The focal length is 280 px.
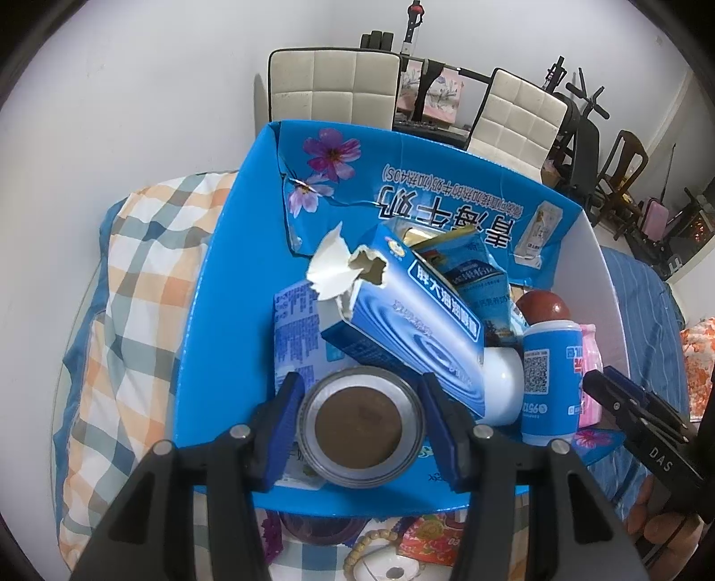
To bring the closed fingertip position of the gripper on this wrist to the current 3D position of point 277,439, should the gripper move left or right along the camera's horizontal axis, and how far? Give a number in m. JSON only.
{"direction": "left", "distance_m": 0.026}

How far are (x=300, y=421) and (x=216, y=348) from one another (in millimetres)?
53

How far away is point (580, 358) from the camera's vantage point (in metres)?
0.142

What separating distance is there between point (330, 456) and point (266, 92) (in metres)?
0.928

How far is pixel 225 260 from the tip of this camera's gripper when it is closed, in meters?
0.091

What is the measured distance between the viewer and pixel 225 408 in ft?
0.384

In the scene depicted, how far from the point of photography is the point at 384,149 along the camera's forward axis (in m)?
0.201

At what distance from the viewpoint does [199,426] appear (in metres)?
0.095

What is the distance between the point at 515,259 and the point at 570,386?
0.581 ft

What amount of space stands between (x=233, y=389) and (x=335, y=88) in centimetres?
84.6

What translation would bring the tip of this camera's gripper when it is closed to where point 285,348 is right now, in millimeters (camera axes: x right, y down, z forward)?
(-42, -10, 20)

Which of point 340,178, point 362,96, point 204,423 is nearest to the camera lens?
point 204,423

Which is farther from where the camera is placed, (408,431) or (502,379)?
(502,379)

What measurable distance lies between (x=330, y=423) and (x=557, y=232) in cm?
32.0

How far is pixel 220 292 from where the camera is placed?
0.410ft

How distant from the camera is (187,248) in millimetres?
268

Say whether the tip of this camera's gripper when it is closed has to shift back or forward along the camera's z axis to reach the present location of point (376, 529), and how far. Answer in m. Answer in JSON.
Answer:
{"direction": "forward", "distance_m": 0.046}

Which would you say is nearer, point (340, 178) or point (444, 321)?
point (444, 321)

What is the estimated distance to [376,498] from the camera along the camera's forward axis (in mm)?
109

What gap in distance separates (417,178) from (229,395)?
218 millimetres

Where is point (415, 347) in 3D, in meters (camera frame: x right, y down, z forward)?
(0.027, 0.020, 0.129)

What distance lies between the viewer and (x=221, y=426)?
111 millimetres

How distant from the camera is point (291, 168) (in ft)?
0.678

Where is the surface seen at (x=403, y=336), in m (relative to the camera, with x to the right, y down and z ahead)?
(0.021, 0.014, 0.126)

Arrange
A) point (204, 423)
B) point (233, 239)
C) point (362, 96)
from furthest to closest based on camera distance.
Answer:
point (362, 96)
point (233, 239)
point (204, 423)

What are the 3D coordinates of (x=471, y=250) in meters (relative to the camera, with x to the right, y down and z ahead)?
(0.075, -0.037, 0.172)

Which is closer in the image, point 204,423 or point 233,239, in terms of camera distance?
point 204,423
